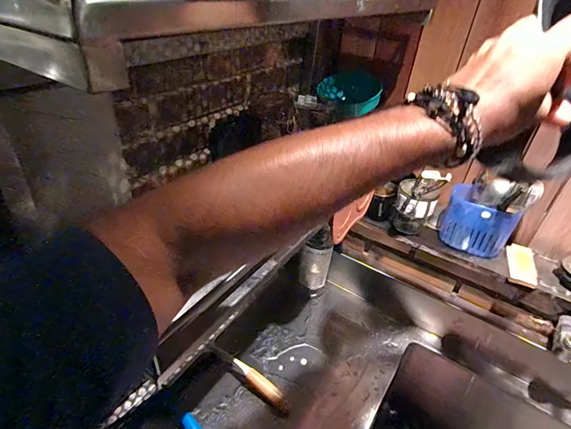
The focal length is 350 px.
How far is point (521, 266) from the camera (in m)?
0.729
